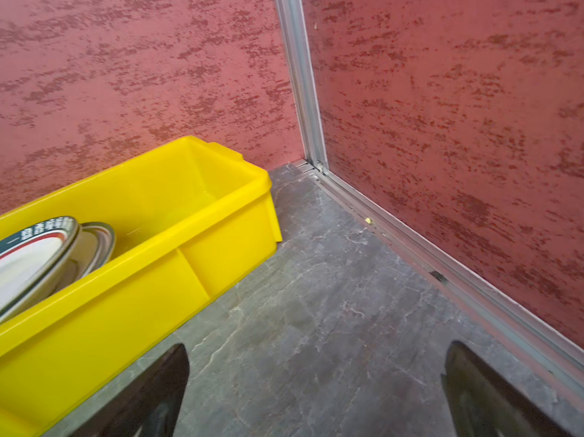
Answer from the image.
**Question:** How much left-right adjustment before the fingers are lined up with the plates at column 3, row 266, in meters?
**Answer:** 0.331 meters to the left.

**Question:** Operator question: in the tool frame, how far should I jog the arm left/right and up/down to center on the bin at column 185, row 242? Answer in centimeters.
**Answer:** 10.8 centimeters to the left, then 3.9 centimeters down.

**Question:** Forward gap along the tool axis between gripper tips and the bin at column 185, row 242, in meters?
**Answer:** Approx. 0.132 meters.

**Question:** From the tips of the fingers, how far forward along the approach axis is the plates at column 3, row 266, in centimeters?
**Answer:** Approx. 16.9 centimeters.

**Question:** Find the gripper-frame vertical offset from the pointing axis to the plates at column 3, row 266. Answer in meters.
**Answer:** 0.091 meters down.

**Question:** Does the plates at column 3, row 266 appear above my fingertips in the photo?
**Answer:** Yes.

